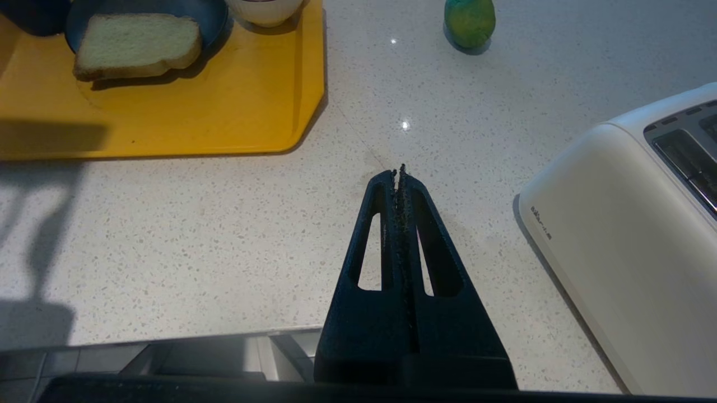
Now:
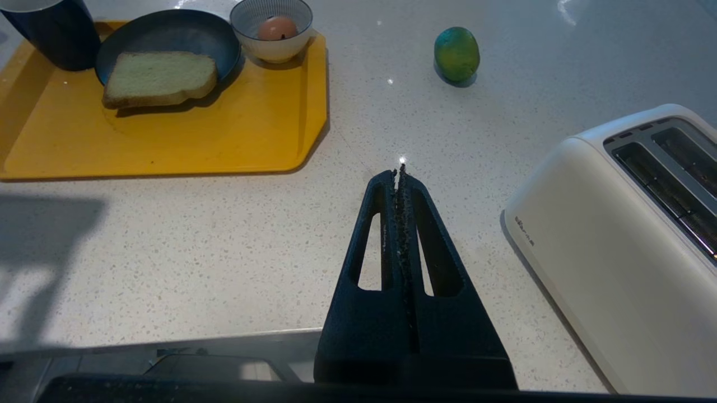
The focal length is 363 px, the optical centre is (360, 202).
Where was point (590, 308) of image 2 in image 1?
[610, 310]
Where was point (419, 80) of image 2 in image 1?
[427, 47]
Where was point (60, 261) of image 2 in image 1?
[38, 252]
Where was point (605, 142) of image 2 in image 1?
[645, 130]
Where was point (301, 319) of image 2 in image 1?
[298, 316]
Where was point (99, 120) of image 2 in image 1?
[73, 93]
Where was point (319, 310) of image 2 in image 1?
[317, 305]
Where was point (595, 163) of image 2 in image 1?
[632, 153]
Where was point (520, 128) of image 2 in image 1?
[538, 102]
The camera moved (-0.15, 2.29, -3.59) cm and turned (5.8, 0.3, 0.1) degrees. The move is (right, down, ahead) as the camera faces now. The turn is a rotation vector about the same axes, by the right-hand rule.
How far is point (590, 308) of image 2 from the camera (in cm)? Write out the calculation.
In image 1: (610, 310)
Lens distortion: small
With the camera's turn undone = (610, 310) rotated by (-5.8, -0.3, -0.1) degrees = (616, 350)
Parallax in y = 350 - 308 = 42 px
Pixels from centre = 350 - 202 = 148 px
Depth = (focal length * move down - pixels from centre * move ahead) / parallax = (363 * 2.29 - 148 * (-3.59)) / 42 = (831.27 - (-531.32)) / 42 = 1362.59 / 42 = 32.4 cm
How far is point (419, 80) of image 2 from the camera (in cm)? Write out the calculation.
In image 1: (427, 47)
Lens distortion: small
With the camera's turn undone = (427, 47) rotated by (-5.8, -0.3, -0.1) degrees = (422, 89)
Parallax in y = 89 - 80 = 9 px, too small to triangulate
Depth: about 55.4 cm
